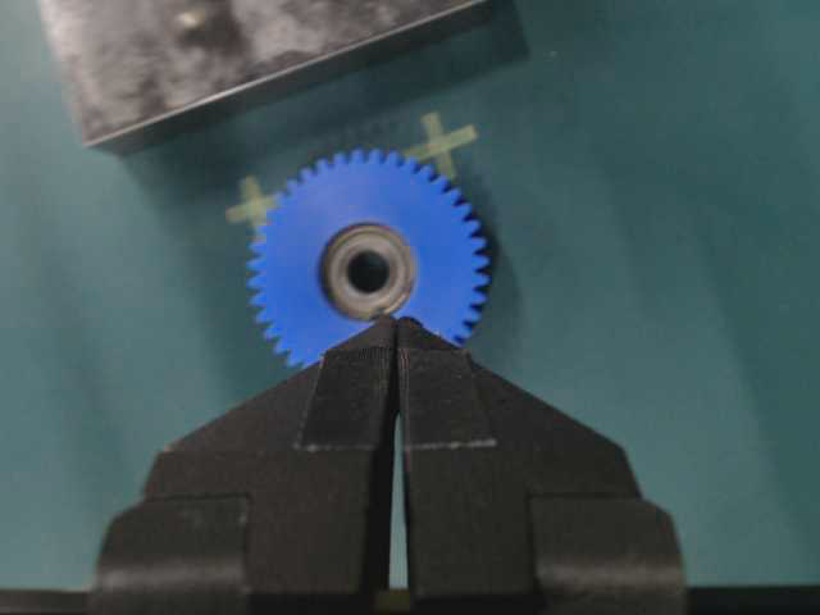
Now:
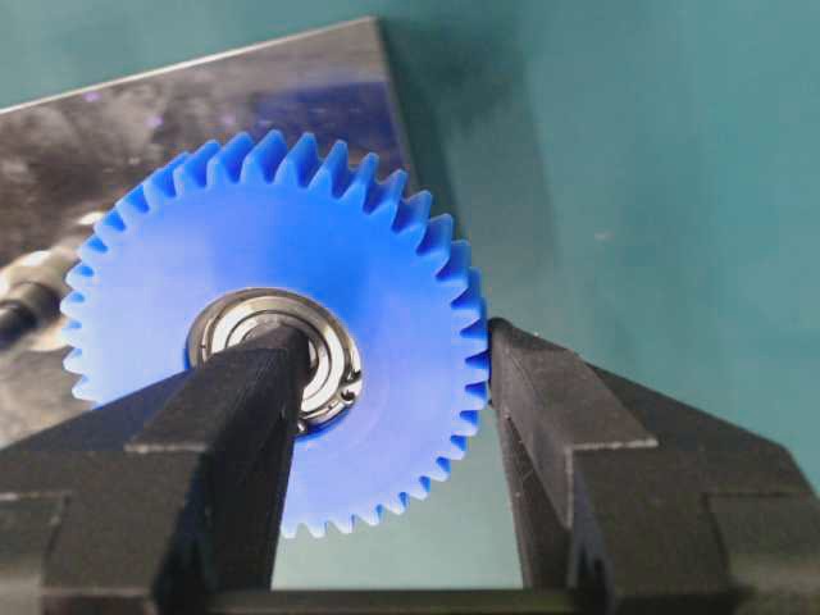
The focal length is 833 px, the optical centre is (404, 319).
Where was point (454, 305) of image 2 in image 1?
moved
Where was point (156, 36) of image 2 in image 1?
out of view
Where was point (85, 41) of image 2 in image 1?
out of view
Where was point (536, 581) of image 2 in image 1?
on the gripper
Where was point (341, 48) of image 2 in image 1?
out of view
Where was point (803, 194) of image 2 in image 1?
out of view
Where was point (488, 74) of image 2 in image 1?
out of view
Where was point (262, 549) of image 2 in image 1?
on the gripper
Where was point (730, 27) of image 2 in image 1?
out of view
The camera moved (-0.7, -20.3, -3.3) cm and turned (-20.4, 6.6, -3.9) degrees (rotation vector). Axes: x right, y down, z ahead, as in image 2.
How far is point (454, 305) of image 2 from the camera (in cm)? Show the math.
Match in image 1: it moved, so can't triangulate
Depth ≈ 15.4 cm
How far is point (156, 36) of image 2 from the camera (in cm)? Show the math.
Match in image 1: out of view, so can't triangulate
Depth ≈ 24.0 cm
